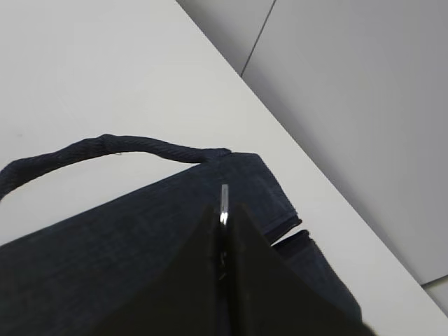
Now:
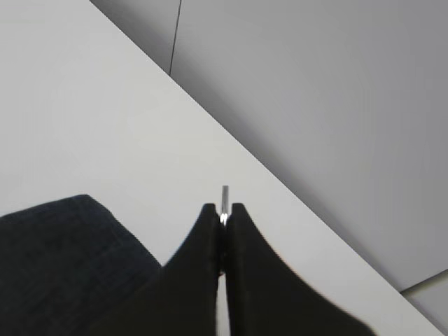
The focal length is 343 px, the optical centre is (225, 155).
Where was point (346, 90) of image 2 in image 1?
[405, 115]
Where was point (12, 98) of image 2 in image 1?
[126, 85]
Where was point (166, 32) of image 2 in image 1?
[245, 42]
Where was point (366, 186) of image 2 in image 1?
[410, 197]
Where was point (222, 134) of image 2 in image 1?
[288, 137]
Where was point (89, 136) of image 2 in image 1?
[185, 124]
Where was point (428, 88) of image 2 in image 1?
out of view
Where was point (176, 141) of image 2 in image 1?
[251, 137]
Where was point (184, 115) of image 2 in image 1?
[257, 116]
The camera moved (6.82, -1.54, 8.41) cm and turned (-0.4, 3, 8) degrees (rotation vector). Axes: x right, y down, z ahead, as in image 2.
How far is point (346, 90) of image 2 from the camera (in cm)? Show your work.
Match in image 1: (405, 115)
Lens distortion: small
Without the rotation = (405, 115) rotated by (0.4, -3, -8) degrees = (376, 91)
Disparity in x = 376 - 346 = 30 px
Pixels from centre = 376 - 225 = 151 px
Depth = (focal length * move right - pixels from centre * move ahead) / disparity = (343 * 6.82 - 151 * 8.41) / 30 = (2339.26 - 1269.91) / 30 = 1069.35 / 30 = 35.6 cm
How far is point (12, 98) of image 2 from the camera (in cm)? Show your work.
Match in image 1: (126, 85)
Lens distortion: small
Without the rotation = (126, 85) rotated by (0.4, -3, -8) degrees = (97, 97)
Disparity in x = 97 - 12 = 85 px
Pixels from centre = 97 - 225 = -128 px
Depth = (focal length * move right - pixels from centre * move ahead) / disparity = (343 * 6.82 - (-128) * 8.41) / 85 = (2339.26 - (-1076.48)) / 85 = 3415.74 / 85 = 40.2 cm
